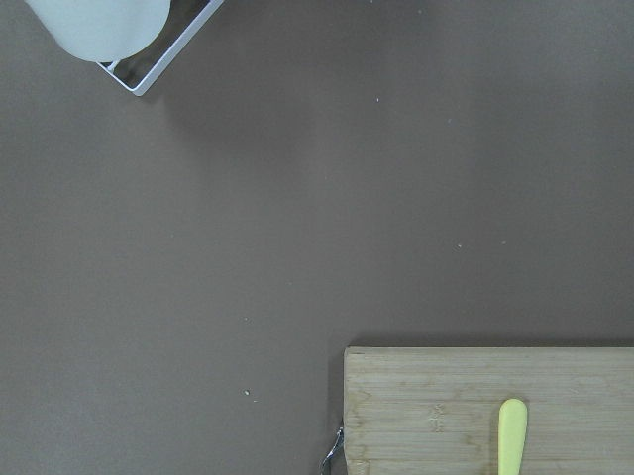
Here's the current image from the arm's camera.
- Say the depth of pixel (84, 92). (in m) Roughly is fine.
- It's 0.36 m away.
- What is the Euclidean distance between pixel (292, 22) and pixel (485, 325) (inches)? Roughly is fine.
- approx 11 in
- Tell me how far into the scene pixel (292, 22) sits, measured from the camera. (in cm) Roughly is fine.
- Around 37 cm.
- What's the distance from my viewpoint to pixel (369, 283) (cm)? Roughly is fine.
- The camera is 37 cm from pixel (369, 283).
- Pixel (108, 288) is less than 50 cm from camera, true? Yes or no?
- yes
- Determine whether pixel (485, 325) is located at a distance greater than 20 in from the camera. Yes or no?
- no
